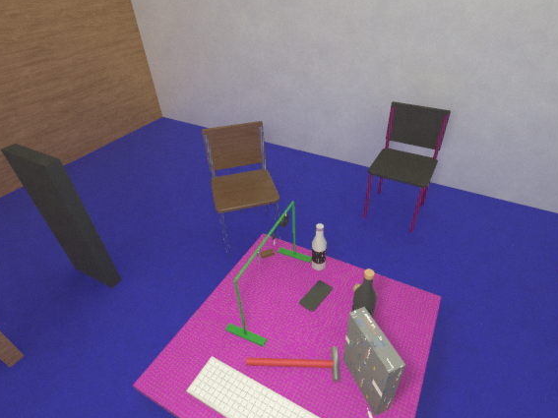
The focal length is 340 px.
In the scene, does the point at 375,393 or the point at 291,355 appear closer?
the point at 375,393

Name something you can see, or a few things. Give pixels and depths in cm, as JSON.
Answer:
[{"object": "box", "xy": [372, 361], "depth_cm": 91.7}, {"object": "keyboard", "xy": [255, 405], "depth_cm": 104.0}, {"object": "phone", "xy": [315, 295], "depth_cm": 135.5}, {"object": "bottle", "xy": [319, 249], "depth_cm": 138.7}]

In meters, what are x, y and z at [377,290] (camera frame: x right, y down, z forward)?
(0.403, 0.337, 1.367)

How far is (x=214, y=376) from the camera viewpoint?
111.5cm

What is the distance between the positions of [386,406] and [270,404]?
349 millimetres

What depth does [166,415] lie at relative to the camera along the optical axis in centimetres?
168.8

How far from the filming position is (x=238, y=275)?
105.8cm

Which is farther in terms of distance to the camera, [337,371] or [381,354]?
[337,371]

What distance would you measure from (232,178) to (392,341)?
1.66m

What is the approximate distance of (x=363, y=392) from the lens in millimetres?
1046

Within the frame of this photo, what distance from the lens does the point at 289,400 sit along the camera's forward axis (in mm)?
1046

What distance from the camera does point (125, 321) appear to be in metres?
2.13

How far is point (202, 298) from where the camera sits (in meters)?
2.23

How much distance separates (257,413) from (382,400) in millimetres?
372

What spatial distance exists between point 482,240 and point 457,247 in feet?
0.75

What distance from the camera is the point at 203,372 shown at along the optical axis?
112.7 centimetres

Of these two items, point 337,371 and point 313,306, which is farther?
point 313,306

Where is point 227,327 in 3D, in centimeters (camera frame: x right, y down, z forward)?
(-18.9, 44.3, 126.0)
